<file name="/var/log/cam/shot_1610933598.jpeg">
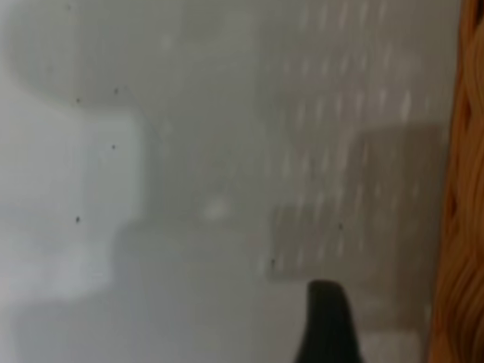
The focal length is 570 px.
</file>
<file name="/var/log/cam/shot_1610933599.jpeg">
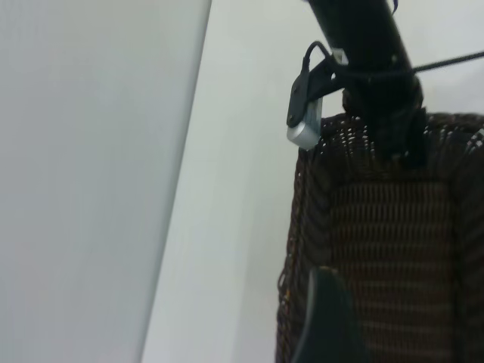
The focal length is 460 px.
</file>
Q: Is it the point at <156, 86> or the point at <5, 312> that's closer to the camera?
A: The point at <5, 312>.
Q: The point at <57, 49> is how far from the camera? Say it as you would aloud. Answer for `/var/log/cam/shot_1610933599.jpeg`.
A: Fifty-four centimetres.
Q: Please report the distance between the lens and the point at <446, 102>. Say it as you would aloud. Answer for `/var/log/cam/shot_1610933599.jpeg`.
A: Fifty-two centimetres.
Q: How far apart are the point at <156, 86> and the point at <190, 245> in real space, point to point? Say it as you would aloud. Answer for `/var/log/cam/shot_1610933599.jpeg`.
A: Twenty-four centimetres.
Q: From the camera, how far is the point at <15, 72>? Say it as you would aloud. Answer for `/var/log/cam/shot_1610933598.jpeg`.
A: Sixteen centimetres.
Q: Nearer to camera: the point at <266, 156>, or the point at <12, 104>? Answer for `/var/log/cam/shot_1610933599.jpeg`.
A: The point at <12, 104>.
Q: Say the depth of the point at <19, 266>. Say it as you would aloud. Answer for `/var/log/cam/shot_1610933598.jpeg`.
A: Sixteen centimetres.
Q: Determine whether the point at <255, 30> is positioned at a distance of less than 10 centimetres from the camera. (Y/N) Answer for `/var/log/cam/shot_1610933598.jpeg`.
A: N.
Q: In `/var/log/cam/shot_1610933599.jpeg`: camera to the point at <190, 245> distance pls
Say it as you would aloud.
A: Sixty-nine centimetres.
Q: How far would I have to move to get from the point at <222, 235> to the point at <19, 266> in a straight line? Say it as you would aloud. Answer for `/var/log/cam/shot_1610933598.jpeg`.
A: Six centimetres.
